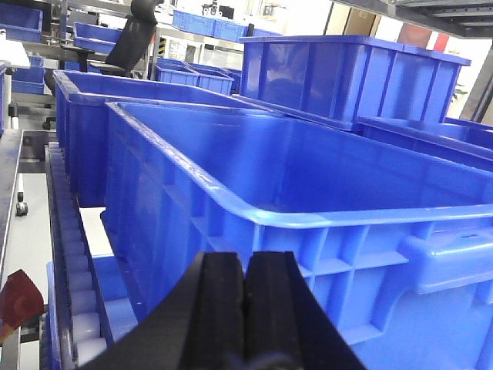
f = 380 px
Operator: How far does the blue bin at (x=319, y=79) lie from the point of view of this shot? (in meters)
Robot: Around 0.790 m.
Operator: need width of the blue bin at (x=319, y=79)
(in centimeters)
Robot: Around 16.9 cm.
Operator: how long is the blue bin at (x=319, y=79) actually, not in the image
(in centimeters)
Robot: Around 50.2 cm.
